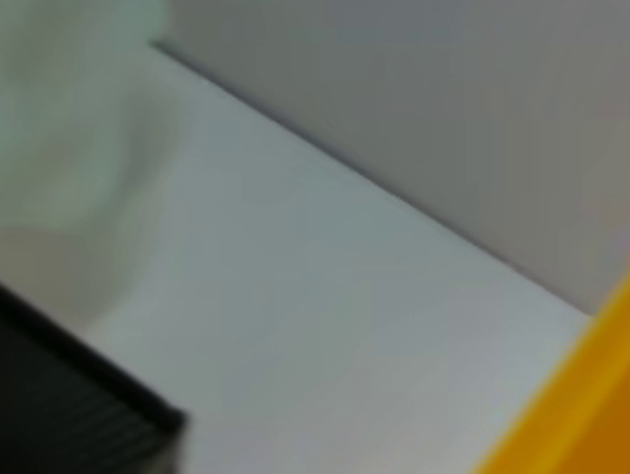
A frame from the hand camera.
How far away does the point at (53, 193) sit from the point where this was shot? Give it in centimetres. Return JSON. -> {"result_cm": 37.4}
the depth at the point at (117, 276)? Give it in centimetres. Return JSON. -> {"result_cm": 40.5}
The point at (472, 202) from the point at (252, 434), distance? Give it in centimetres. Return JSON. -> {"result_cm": 10.3}
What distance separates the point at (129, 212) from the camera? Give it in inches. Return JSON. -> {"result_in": 16.6}
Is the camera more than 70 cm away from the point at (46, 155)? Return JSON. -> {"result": false}
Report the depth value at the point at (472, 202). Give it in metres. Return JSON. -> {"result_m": 0.429}
